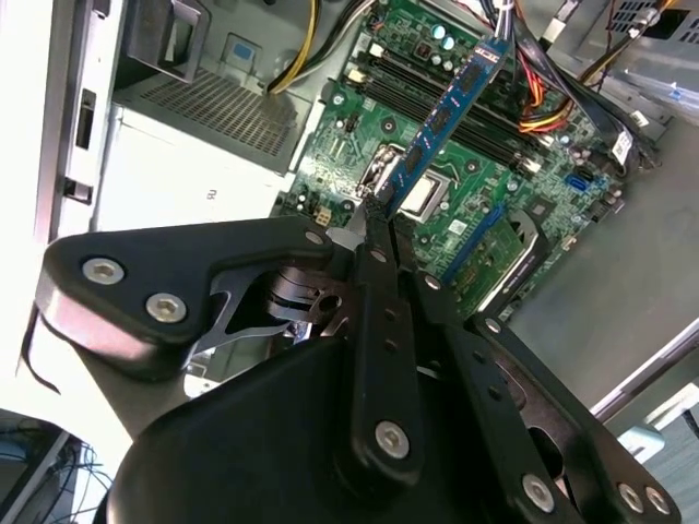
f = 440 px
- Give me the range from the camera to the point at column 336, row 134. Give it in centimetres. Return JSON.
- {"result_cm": 33.5}
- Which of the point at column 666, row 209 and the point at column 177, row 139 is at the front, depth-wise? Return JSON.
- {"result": "point at column 177, row 139"}
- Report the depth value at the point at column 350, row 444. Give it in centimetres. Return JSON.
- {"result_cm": 6.1}
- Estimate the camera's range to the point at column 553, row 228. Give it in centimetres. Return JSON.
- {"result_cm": 37.1}
